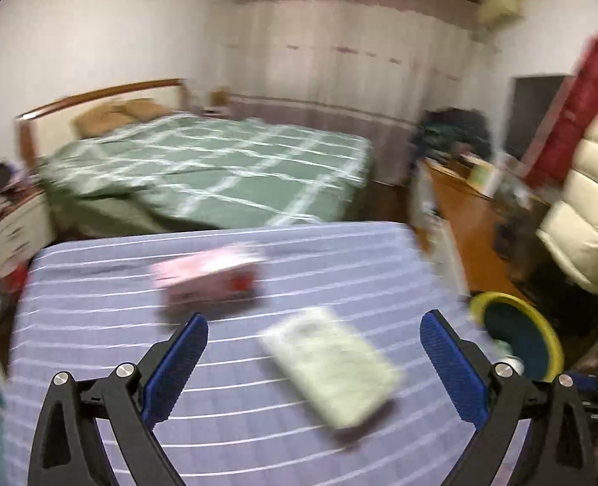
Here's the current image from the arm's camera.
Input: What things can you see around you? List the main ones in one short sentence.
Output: I can see a bed, curtains, a striped cloth with two packs on it, a bin, a wooden desk and my gripper's fingers.
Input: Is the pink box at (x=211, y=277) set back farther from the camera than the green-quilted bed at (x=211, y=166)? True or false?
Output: False.
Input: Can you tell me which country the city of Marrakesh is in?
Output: Marrakesh is in Morocco.
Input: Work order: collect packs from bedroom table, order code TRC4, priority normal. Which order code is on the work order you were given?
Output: TRC4
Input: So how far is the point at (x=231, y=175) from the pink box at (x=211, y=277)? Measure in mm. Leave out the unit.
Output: 875
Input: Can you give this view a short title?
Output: Two packs in a bedroom
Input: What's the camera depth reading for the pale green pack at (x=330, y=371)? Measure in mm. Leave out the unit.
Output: 206
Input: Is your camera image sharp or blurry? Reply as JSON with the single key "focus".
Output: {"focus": "blurry"}
